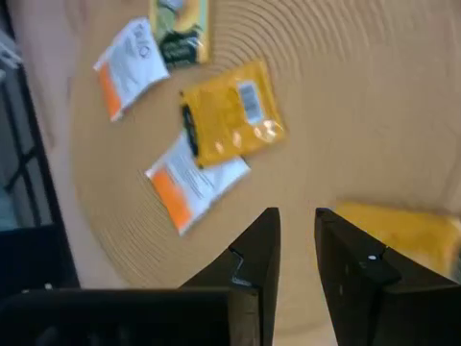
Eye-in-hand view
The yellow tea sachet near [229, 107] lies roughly 14.2 cm from the fingertips.
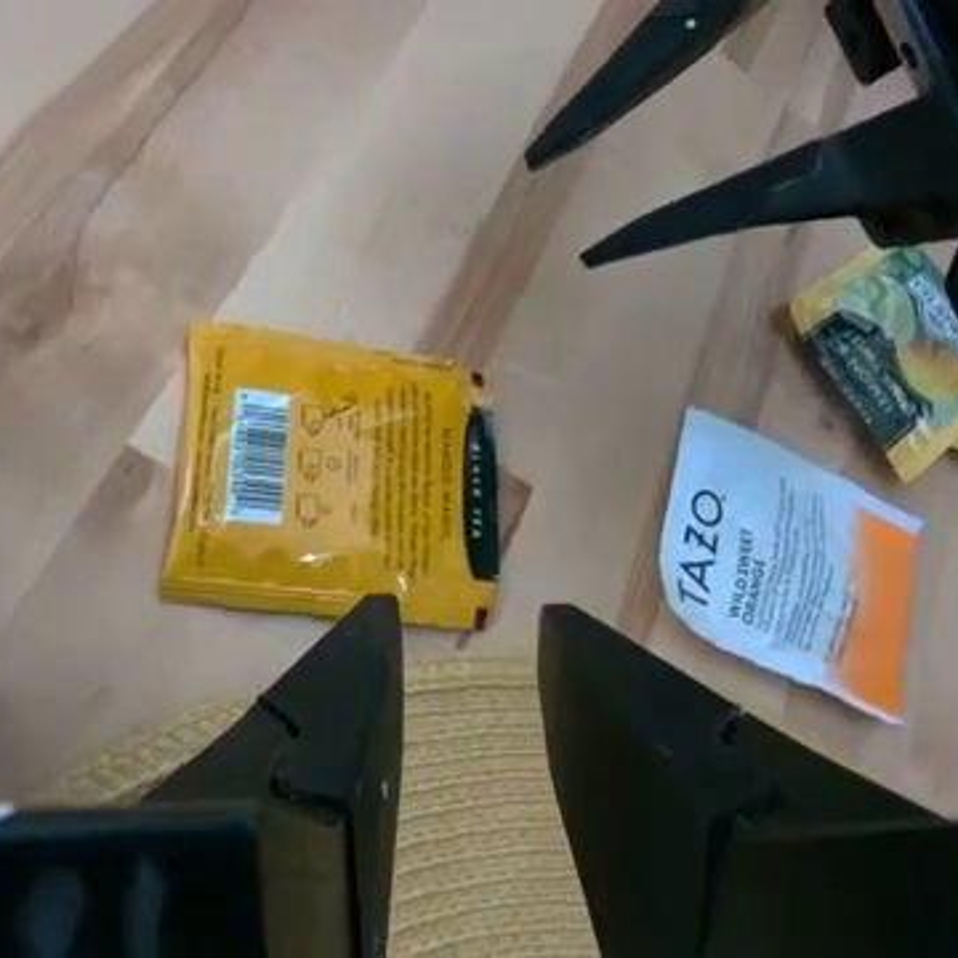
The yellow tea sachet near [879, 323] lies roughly 23.1 cm from the fingertips.
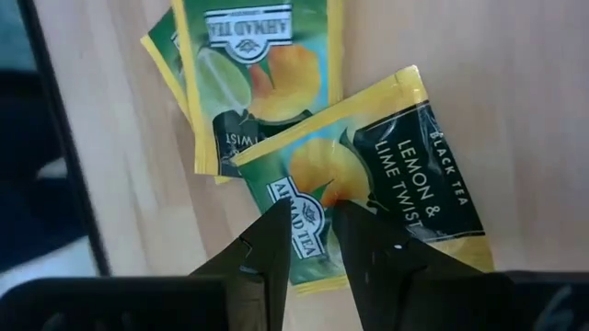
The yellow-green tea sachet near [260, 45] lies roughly 6.2 cm from the fingertips.
